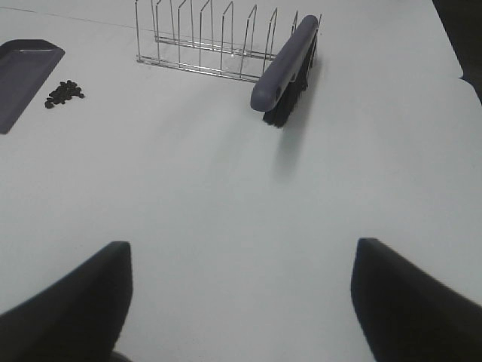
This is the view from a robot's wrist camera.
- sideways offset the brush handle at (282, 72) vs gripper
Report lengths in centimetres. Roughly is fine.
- right 5 centimetres
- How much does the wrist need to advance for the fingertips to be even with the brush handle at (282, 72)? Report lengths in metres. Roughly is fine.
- 0.34 metres
